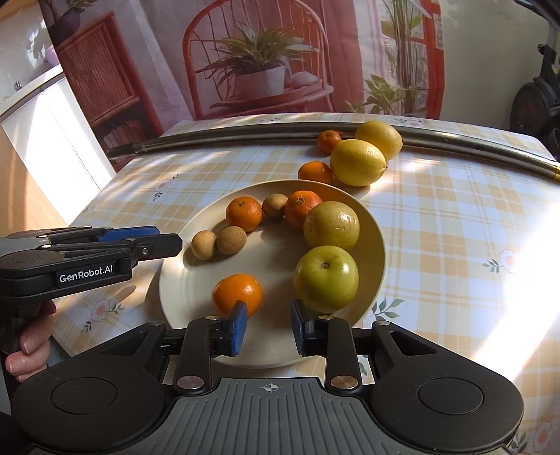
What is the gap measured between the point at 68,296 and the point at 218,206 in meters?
0.246

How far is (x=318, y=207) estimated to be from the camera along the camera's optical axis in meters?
0.207

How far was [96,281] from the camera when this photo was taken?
12.4cm

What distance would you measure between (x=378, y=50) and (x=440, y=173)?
0.628 metres

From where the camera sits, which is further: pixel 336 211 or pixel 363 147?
pixel 363 147

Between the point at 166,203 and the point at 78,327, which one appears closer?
the point at 78,327

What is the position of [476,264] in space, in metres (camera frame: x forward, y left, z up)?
(0.181, -0.188, -0.018)

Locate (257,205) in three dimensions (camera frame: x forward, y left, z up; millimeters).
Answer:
(255, 11, 39)

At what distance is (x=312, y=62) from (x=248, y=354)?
2.486 ft

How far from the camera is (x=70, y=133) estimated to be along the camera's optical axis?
89.7 centimetres

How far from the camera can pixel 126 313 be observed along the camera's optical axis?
235 millimetres

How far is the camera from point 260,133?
397 mm

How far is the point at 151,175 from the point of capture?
429mm

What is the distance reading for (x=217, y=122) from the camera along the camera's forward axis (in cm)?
54.5

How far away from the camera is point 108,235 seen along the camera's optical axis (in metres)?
0.184

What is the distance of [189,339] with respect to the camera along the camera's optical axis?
0.078m

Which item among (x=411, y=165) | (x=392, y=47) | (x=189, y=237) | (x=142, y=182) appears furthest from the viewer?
(x=392, y=47)

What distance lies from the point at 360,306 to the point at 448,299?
0.272 feet

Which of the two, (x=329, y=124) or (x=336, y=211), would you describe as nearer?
(x=336, y=211)

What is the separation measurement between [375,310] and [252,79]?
68.0cm

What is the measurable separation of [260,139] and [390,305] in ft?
1.079

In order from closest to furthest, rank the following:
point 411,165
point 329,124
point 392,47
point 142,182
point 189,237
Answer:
1. point 189,237
2. point 411,165
3. point 329,124
4. point 142,182
5. point 392,47

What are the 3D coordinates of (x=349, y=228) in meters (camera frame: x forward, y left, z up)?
(0.196, -0.063, 0.013)
